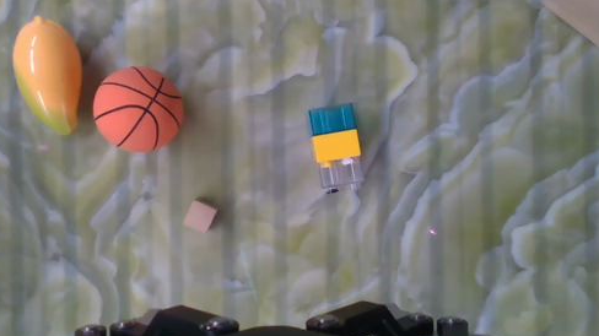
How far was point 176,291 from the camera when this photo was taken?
16.65 inches

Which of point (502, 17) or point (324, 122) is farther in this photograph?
point (502, 17)

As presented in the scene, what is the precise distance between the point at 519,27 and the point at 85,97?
0.336 metres

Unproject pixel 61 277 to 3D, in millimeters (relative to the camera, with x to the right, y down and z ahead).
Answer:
(-180, 83, 418)

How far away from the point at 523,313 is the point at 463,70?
19.2 centimetres

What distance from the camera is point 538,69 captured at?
43.1 centimetres

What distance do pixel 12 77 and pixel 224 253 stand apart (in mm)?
207

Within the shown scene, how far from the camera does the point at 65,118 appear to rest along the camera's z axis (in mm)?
394

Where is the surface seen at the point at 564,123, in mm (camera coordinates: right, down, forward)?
(203, -35, 433)

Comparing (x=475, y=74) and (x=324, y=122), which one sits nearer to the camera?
(x=324, y=122)

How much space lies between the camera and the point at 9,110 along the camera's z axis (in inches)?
16.27

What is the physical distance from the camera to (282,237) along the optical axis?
0.426m

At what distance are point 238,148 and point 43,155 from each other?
0.147 m

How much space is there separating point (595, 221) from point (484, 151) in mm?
101

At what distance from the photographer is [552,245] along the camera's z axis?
435mm

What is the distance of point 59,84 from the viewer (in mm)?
386

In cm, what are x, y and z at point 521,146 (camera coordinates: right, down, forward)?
(17.0, -1.7, 43.2)

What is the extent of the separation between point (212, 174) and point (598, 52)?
310mm

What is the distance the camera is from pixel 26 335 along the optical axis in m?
0.418

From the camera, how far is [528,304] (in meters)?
0.436
